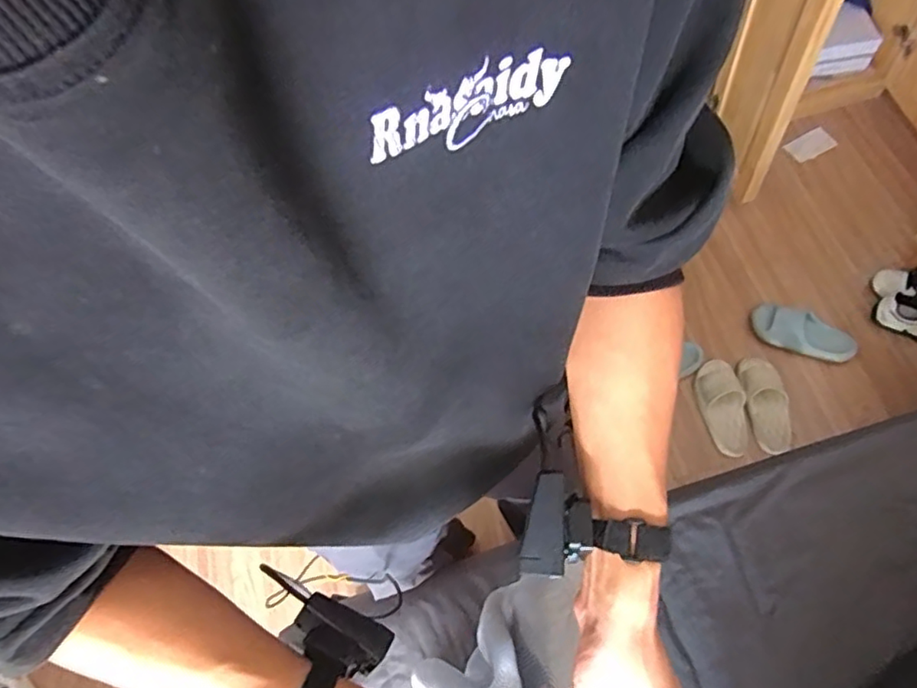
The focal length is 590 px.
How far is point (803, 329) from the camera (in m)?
1.567
